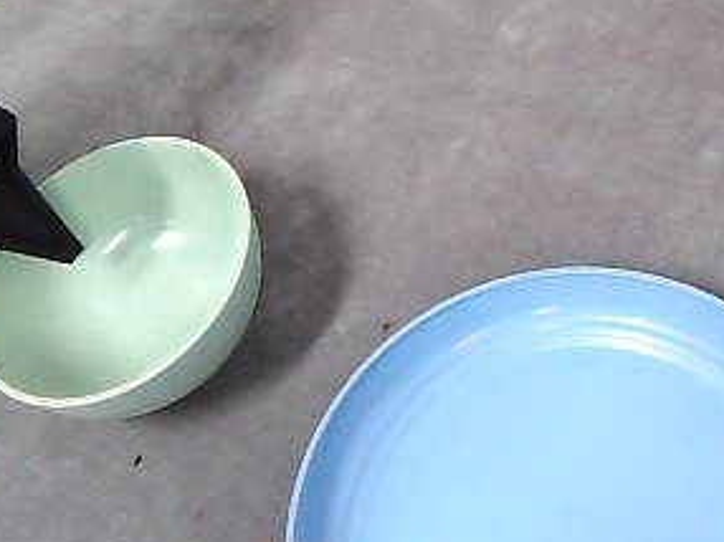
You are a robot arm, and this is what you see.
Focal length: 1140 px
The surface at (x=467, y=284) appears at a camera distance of 48cm.
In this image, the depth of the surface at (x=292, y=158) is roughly 56cm.
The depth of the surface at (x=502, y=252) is 49cm.
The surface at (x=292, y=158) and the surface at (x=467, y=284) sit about 12cm from each other.
